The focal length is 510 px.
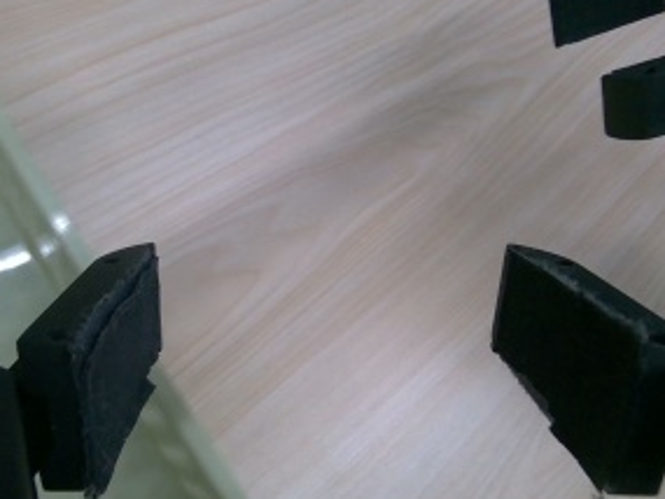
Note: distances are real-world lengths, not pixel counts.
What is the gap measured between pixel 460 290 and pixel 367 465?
10.7 centimetres

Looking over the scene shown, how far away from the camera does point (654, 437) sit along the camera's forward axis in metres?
0.073

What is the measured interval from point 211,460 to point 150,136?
168 millimetres

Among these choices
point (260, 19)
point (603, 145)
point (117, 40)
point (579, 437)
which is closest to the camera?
point (579, 437)

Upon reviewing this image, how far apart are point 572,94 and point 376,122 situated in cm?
16.6

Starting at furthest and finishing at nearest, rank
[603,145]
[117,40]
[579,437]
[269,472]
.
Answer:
[603,145]
[117,40]
[269,472]
[579,437]

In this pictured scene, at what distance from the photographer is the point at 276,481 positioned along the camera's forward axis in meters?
0.220

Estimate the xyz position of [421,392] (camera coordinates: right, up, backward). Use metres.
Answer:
(0.044, -0.072, -0.259)

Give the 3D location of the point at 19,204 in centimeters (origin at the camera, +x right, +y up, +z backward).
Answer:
(-11.3, 1.6, -17.3)

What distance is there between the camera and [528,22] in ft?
1.249

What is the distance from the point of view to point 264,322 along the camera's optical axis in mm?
239

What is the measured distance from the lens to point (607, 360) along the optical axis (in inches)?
3.00

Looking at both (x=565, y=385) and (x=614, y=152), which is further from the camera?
(x=614, y=152)

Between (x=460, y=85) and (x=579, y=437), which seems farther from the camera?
(x=460, y=85)

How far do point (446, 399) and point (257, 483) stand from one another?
0.342 feet

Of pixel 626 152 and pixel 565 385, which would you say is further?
pixel 626 152

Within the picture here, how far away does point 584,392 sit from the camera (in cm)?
8.1

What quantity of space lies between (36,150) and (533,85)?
1.034 feet

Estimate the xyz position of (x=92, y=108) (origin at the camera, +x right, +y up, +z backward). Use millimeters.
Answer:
(-118, 69, -237)

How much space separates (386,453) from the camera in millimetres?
243

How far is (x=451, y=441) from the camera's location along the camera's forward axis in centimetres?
25.7

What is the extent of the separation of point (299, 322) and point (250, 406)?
0.046 m

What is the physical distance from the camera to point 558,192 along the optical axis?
0.339 metres
